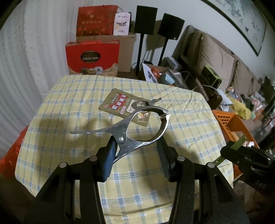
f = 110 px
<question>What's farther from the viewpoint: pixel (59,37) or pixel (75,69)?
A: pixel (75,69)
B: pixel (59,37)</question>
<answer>A</answer>
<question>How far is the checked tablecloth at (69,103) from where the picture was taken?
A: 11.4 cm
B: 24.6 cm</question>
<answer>B</answer>
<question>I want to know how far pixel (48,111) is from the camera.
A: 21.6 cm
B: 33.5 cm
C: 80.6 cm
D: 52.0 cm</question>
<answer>A</answer>
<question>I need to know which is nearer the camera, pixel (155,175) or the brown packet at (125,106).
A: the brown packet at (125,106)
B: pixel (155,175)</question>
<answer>B</answer>
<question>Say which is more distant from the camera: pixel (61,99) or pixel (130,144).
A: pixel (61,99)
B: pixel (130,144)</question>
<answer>A</answer>
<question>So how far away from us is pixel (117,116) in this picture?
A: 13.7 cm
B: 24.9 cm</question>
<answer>B</answer>
